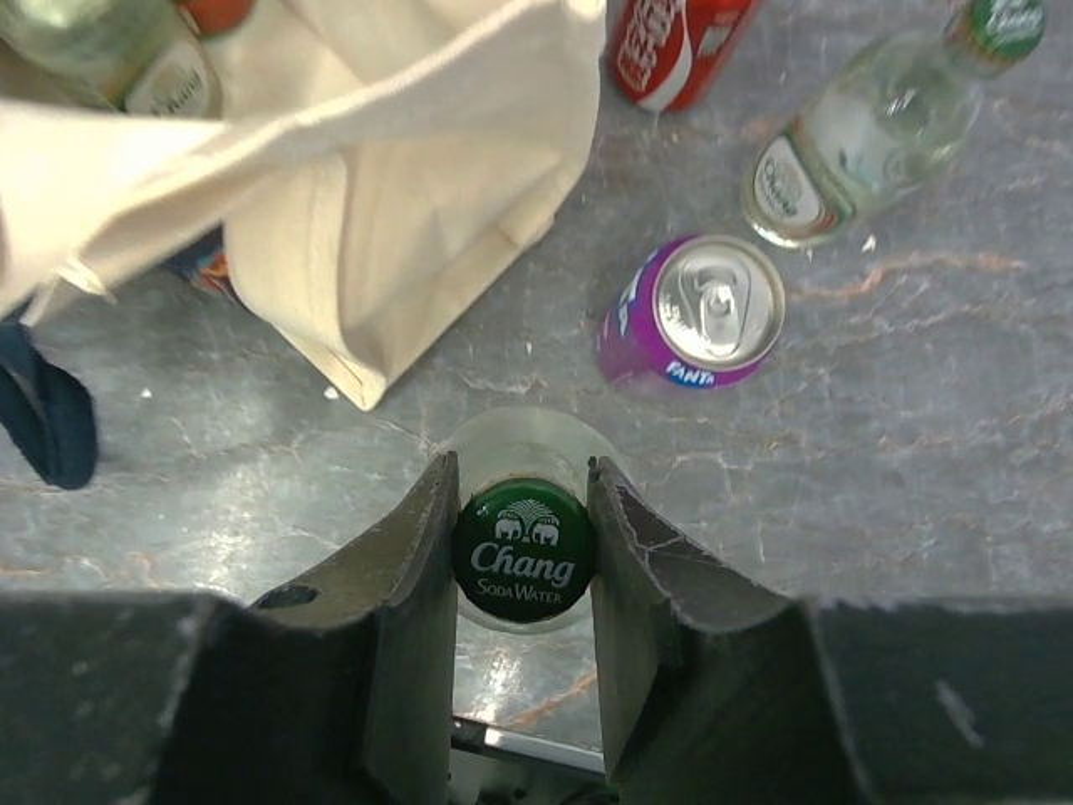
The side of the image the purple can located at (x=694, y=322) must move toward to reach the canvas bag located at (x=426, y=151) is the left.
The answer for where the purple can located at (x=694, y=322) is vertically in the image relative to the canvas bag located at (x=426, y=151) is down.
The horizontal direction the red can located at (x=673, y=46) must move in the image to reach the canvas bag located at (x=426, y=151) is left.
